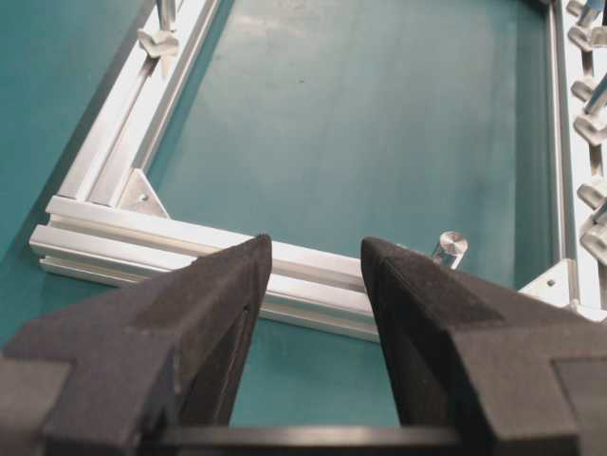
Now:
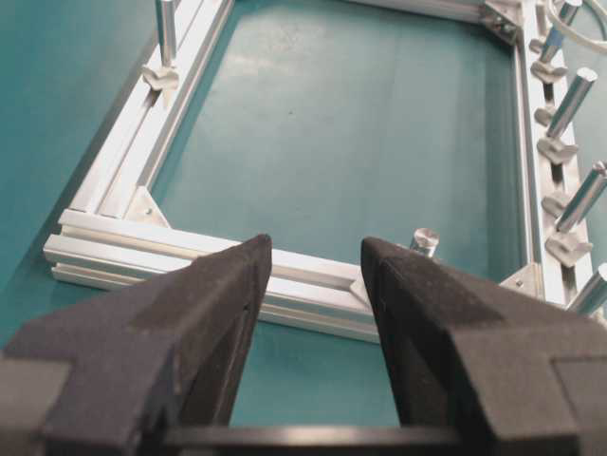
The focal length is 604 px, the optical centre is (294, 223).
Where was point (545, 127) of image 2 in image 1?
[583, 103]
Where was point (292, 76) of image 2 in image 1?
[304, 39]
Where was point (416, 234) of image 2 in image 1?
[442, 238]
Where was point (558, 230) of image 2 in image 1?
[595, 222]
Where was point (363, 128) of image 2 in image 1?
[381, 100]
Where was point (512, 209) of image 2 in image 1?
[543, 194]
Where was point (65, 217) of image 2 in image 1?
[54, 204]
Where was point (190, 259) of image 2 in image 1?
[189, 255]
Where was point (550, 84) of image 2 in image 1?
[590, 52]
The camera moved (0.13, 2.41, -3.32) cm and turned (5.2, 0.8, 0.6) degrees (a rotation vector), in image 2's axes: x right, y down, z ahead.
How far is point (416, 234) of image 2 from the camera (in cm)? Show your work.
In image 1: (442, 238)
Lens distortion: small
With the camera's turn undone = (442, 238) rotated by (-5.2, -0.8, -0.6) degrees = (434, 291)
Disparity in y = 291 − 234 = 57 px
Pixels from centre = 291 − 223 = 68 px
Depth = (focal length × move down − pixels from centre × move ahead) / disparity = (604 × 2.41 − 68 × (-3.32)) / 57 = (1455.64 − (-225.76)) / 57 = 1681.4 / 57 = 29.5 cm
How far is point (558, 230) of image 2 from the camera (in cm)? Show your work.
In image 1: (595, 222)
Lens distortion: small
With the camera's turn undone = (595, 222) rotated by (-5.2, -0.8, -0.6) degrees = (586, 274)
Disparity in y = 274 − 230 = 44 px
Pixels from centre = 274 − 223 = 51 px
Depth = (focal length × move down − pixels from centre × move ahead) / disparity = (604 × 2.41 − 51 × (-3.32)) / 44 = (1455.64 − (-169.32)) / 44 = 1624.96 / 44 = 36.9 cm
